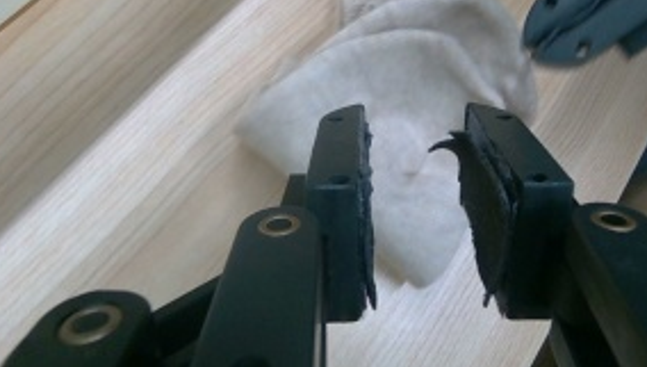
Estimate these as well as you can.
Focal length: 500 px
The surface at (80, 117) is how far from the camera? Give it in centimeters. Leave out the unit. Answer: 16.3
Looking at this photo, what's the depth of the surface at (269, 192)? Give it in centimeters. Leave out the unit. Answer: 17.1
What's the camera depth reading for the surface at (272, 162)? Give it in centimeters. Leave out the unit. Answer: 17.0
Range to the surface at (595, 44)? Give it in centimeters. Leave out the unit. Answer: 10.1
Tell me the distance from the camera to the surface at (64, 30). Give it in centimeters. Leave out the unit. Answer: 16.6
